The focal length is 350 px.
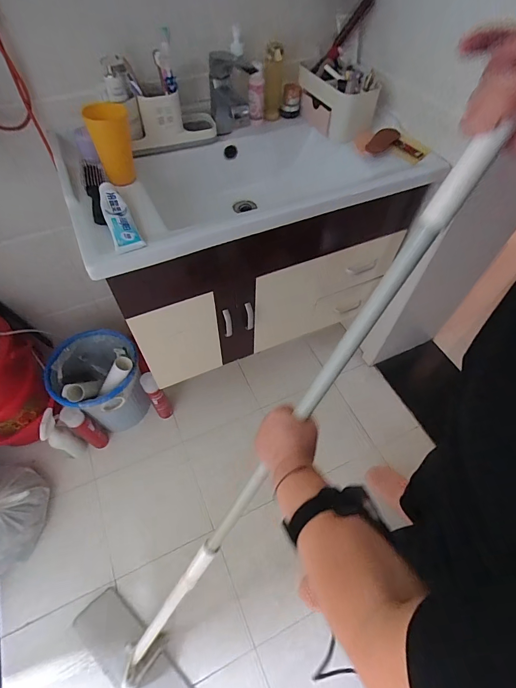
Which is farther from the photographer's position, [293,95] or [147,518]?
[147,518]

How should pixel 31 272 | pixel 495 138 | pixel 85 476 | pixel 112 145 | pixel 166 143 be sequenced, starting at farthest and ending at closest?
pixel 85 476 → pixel 31 272 → pixel 166 143 → pixel 112 145 → pixel 495 138

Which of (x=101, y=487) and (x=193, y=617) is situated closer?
(x=193, y=617)

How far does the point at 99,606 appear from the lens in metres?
0.94

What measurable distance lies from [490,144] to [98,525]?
129.7 cm

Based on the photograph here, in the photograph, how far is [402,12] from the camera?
80.5cm

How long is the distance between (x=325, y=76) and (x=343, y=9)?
19.7 centimetres

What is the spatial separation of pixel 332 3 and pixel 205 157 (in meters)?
0.49

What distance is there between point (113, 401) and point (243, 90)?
3.064 ft

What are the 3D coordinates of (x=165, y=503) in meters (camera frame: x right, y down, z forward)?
(-0.311, 0.537, 1.166)

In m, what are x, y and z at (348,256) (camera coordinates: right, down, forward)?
(0.249, -0.242, 0.955)

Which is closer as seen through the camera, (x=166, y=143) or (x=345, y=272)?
(x=166, y=143)

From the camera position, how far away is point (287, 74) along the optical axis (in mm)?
978

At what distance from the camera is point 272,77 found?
932 millimetres

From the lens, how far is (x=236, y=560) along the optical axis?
1.08 metres

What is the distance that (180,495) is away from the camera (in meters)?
1.18

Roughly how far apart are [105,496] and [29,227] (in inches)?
33.34

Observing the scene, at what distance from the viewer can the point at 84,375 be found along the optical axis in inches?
46.66

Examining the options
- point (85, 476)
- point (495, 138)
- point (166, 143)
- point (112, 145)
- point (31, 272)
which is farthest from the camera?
point (85, 476)

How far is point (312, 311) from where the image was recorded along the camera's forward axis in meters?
1.09

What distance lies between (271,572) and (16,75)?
1.41m

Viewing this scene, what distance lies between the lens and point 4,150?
2.568 ft

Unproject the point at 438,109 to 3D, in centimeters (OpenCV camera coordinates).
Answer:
(45.6, -59.2, 87.3)
